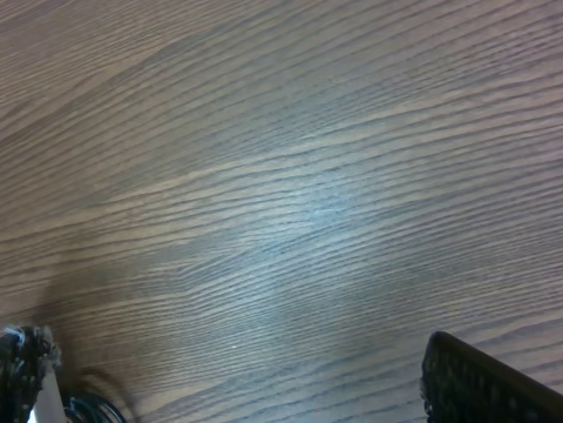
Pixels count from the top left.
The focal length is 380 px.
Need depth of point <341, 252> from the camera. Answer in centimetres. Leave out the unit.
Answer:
28.6
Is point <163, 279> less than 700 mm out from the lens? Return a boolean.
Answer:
True
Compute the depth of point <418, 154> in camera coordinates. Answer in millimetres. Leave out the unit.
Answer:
289
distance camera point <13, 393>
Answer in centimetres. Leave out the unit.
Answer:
7.2
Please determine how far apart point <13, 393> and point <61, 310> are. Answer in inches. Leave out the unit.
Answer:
10.8
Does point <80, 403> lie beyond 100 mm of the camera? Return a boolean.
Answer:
True
